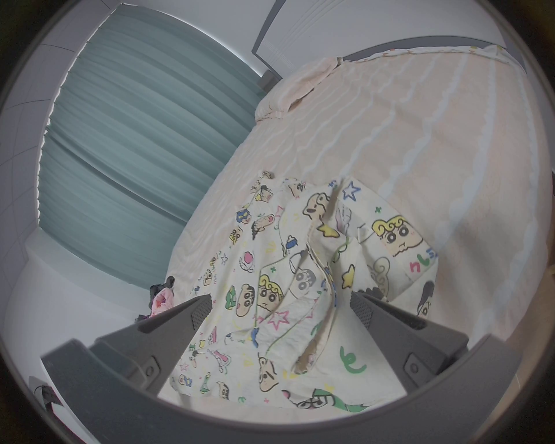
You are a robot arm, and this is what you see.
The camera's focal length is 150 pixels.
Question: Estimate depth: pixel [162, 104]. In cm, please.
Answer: 93.0

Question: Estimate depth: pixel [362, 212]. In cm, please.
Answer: 14.9

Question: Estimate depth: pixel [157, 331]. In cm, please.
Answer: 4.2

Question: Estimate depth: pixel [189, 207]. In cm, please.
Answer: 153.7

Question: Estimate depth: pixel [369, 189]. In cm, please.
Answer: 15.1

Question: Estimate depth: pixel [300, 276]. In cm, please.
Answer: 17.9

